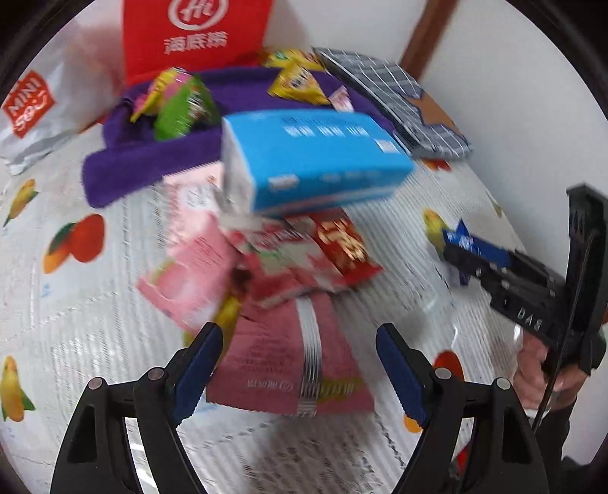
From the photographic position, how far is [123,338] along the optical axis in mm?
120

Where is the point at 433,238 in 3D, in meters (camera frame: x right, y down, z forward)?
(0.147, -0.028, 0.227)

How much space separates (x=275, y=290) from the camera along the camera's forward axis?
118 millimetres

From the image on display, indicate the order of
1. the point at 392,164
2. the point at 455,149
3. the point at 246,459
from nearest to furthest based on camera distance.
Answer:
1. the point at 246,459
2. the point at 392,164
3. the point at 455,149

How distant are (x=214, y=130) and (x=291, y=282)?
154 millimetres

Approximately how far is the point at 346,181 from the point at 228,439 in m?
0.197

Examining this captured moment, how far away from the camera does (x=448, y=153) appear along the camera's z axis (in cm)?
30.9

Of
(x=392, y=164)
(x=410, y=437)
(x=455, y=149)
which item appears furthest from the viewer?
(x=455, y=149)

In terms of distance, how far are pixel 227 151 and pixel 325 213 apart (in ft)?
0.312

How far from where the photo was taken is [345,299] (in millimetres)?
169

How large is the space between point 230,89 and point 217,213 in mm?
259

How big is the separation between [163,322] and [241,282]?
6.2 cm

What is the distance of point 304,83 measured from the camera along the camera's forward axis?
263 mm

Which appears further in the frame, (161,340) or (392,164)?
(392,164)

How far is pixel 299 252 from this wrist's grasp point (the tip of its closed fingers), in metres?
0.042

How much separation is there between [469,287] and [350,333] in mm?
162

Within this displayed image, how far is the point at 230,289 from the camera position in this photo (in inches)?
5.31

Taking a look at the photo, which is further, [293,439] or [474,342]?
[474,342]

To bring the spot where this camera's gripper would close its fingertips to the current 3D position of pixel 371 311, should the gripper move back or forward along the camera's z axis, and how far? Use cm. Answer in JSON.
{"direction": "forward", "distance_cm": 3.8}

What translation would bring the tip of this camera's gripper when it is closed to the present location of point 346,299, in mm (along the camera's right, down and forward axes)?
(34, -9, 38)

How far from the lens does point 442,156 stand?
0.305 metres

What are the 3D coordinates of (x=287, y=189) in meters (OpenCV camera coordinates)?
(-0.008, -0.049, 0.148)

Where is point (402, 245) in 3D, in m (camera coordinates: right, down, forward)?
(0.100, -0.018, 0.210)

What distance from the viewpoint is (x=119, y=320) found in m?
0.124

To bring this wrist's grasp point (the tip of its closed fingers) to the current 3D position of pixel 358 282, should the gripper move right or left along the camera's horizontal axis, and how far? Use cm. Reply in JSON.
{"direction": "right", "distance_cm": 4.5}

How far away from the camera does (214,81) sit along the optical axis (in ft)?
0.850
